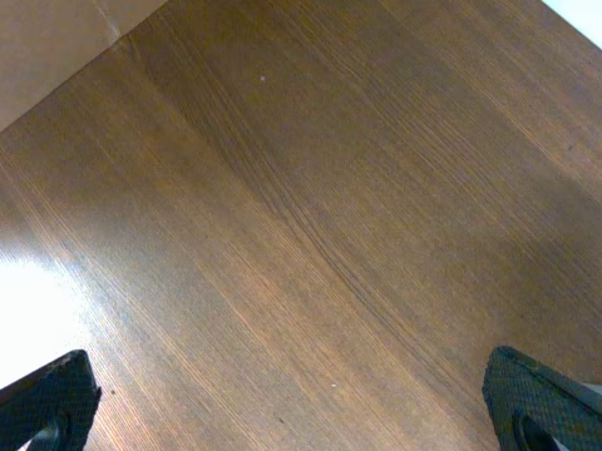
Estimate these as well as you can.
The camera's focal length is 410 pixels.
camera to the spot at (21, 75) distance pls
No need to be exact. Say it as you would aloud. forty-five centimetres
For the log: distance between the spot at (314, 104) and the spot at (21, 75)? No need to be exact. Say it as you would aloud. thirty-four centimetres
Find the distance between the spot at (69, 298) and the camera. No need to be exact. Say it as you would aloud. forty-five centimetres
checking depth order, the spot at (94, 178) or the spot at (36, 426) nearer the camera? the spot at (36, 426)
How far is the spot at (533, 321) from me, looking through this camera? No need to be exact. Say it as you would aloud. forty-three centimetres
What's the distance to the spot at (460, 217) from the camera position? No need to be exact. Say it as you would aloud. forty-five centimetres
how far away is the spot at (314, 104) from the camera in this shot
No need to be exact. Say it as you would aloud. forty-nine centimetres
